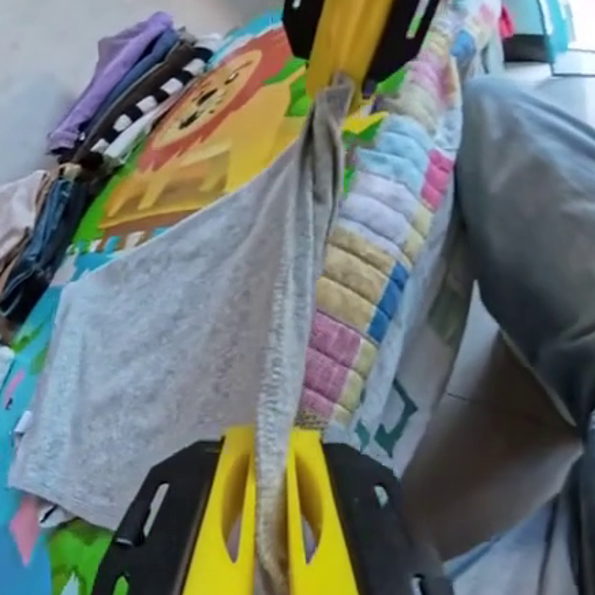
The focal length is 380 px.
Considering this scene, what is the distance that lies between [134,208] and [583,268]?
1.902ft

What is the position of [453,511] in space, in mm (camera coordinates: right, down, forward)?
(316, 393, 629)

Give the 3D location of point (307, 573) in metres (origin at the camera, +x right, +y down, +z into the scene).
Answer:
(0.003, 0.053, 0.062)

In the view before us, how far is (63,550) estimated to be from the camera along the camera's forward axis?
26.9 cm

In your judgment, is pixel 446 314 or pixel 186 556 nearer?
pixel 186 556

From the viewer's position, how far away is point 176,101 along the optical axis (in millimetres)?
782

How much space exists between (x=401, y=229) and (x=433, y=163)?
0.098m

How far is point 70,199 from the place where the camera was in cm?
72.8

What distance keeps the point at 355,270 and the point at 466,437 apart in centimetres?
56.5

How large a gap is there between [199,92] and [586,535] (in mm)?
867

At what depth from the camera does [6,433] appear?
47.6 cm

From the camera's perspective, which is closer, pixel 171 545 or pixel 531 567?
pixel 171 545

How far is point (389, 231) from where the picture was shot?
339 millimetres

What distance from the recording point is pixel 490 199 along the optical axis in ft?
1.434

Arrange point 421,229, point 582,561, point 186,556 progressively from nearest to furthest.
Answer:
point 186,556 → point 582,561 → point 421,229

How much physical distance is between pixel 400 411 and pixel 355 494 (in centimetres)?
42.9

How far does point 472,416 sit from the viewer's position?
72.1cm

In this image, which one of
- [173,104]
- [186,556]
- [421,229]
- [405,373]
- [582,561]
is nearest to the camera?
[186,556]

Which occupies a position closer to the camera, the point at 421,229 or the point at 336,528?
the point at 336,528

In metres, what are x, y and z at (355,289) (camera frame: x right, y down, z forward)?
(0.047, -0.007, 0.319)

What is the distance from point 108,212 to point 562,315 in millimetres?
693

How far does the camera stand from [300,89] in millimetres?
458

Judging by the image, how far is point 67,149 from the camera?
72.6 cm
